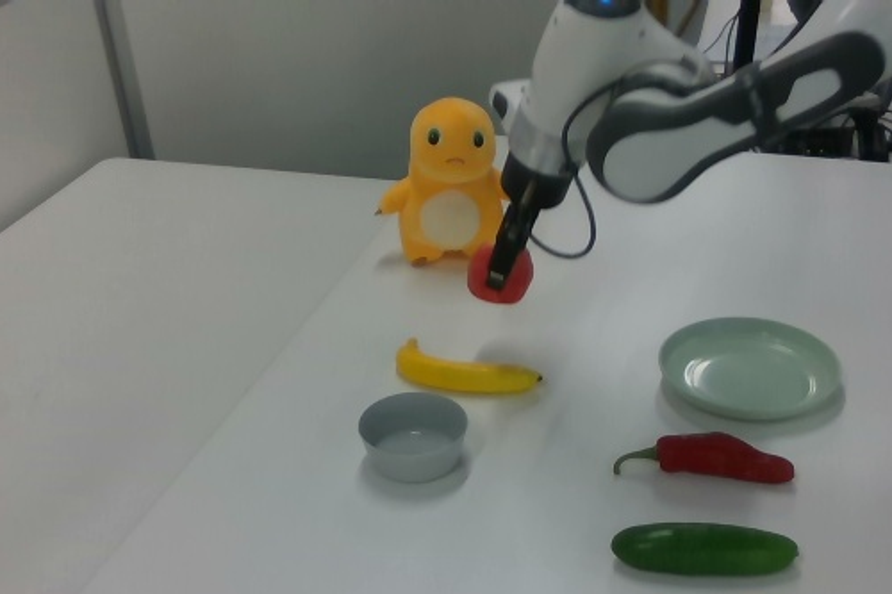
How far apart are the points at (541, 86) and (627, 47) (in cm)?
8.9
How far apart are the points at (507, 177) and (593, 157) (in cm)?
16.7
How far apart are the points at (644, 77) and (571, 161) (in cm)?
12.7
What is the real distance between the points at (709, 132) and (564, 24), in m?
0.17
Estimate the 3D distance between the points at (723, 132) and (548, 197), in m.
0.24
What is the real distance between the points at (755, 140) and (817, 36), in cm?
9.5
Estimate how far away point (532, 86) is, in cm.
107.8
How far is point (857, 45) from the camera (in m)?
0.88
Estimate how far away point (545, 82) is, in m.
1.05
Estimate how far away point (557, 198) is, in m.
1.16
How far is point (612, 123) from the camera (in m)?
0.98
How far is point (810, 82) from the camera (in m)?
0.90
